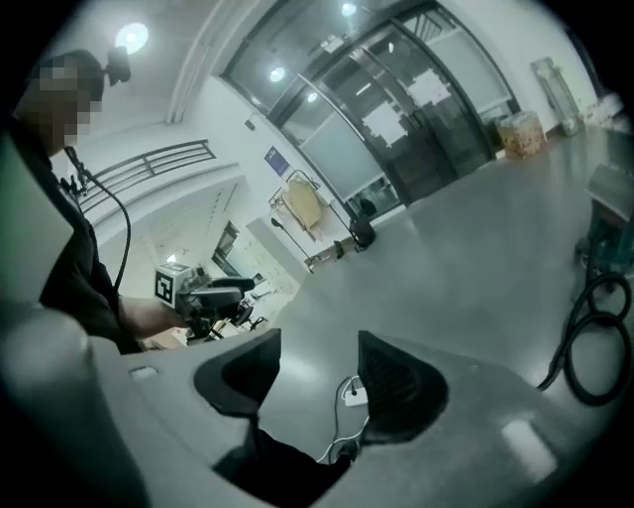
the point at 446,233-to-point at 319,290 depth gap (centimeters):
99
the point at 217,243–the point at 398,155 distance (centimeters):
523
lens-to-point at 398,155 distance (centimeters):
176
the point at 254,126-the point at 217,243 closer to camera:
point at 254,126
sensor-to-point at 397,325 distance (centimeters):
90
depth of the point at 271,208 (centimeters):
247
